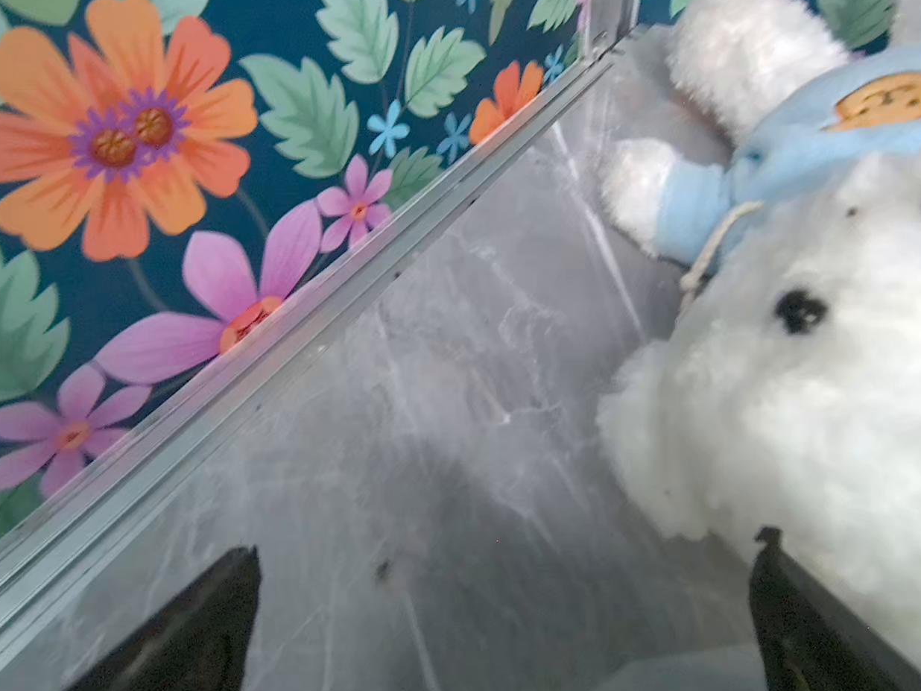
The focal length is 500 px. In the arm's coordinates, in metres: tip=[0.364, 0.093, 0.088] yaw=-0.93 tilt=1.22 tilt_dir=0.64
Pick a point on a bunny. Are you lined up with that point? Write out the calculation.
Bunny: at (905, 422)
Going straight down, the gripper lands at: (512, 655)
Offset right in the picture ≈ 0.086 m
Offset up in the picture ≈ 0.026 m
Picture right, in the arm's axes = (cos(yaw), sin(yaw)) = (cos(-0.93), sin(-0.93)) = (0.598, -0.802)
Picture up, in the arm's axes = (-sin(yaw), cos(yaw)) = (0.802, 0.598)
Move = offset right · picture right + offset up · picture up = 0.086 · (0.598, -0.802) + 0.026 · (0.802, 0.598) = (0.072, -0.053) m
Goal = tip + move = (0.364, 0.093) + (0.072, -0.053) = (0.436, 0.040) m
Distance to move = √(0.072² + (-0.053)²) = 0.089 m
Lined up (within 0.02 m)? 0.089 ≥ 0.02, so no
